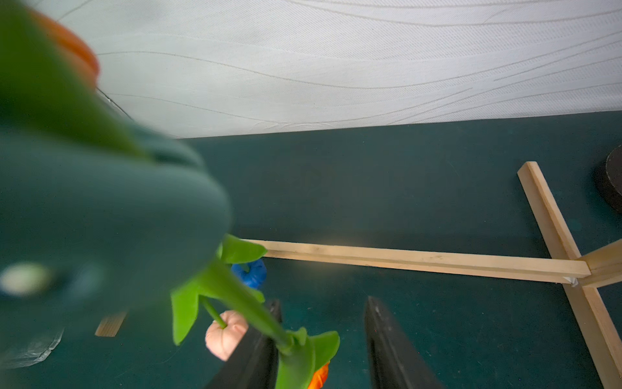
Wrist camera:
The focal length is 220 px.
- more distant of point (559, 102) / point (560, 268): point (559, 102)
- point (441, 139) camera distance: 0.39 m
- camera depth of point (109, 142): 0.04 m
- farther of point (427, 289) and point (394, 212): point (394, 212)
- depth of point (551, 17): 0.28 m
